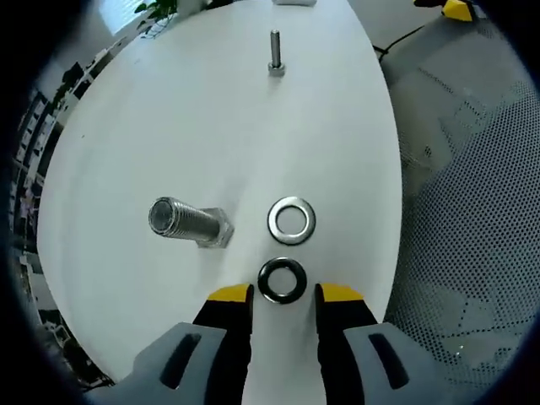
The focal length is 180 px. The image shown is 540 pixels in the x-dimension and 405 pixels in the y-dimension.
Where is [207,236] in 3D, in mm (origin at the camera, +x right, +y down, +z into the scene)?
(-50, 21, 113)

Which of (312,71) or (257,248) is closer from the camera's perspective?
(257,248)

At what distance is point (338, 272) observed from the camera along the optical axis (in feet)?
0.426

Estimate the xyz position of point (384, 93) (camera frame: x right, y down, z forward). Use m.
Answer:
(0.136, -0.148, 0.172)

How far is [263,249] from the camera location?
135 mm

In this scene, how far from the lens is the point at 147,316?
12.0cm

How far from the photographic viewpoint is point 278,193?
5.70 inches

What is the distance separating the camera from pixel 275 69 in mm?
166

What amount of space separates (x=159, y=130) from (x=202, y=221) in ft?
0.509

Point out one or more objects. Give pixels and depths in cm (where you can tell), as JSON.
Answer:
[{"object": "slimmer steel bolt", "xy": [275, 52], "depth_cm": 14.3}, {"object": "round white table", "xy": [169, 126], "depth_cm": 16.6}, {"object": "brighter silver washer", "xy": [292, 220], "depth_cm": 14.0}, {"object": "dark steel ring washer", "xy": [282, 280]}]

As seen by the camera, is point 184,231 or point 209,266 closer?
point 184,231

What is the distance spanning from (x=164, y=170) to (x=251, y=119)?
10.3cm

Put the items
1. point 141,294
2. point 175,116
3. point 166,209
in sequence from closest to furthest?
point 166,209 < point 141,294 < point 175,116

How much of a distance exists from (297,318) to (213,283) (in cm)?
7.4

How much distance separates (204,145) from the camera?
15.7cm

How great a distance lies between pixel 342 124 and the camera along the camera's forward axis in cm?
15.9

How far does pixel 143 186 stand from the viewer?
15.0 centimetres

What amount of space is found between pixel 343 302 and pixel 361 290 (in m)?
0.061
